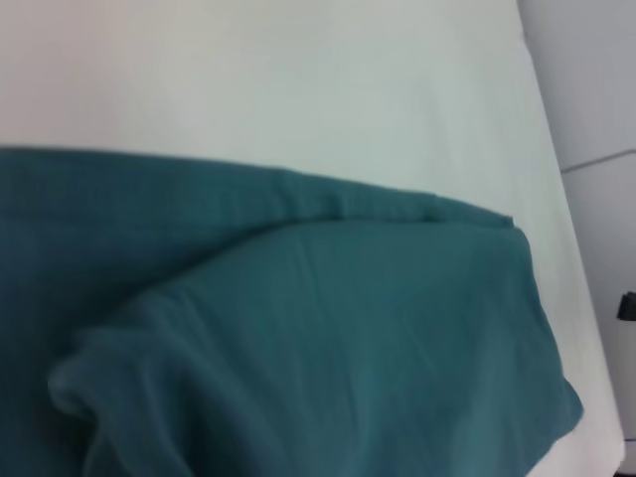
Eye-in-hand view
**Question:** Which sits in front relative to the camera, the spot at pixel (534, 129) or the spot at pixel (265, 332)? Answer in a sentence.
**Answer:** The spot at pixel (265, 332) is in front.

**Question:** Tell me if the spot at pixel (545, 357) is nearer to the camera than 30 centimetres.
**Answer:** No

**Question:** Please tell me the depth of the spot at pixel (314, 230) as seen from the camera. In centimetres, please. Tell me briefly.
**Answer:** About 32.1 centimetres.

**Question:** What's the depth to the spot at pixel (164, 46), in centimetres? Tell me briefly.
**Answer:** Somewhere near 27.6 centimetres.

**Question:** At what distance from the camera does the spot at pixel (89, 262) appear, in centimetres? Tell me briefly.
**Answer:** 21.6 centimetres.

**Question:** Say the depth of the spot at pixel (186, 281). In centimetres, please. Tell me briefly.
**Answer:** Estimated at 24.8 centimetres.

